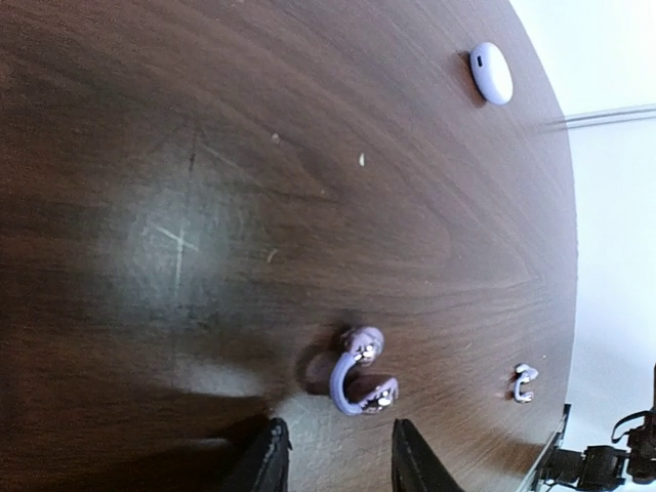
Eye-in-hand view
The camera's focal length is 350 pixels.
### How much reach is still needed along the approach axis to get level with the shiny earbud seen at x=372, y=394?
It's 0.6 inches.

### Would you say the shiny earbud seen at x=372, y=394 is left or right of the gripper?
I'm going with right.

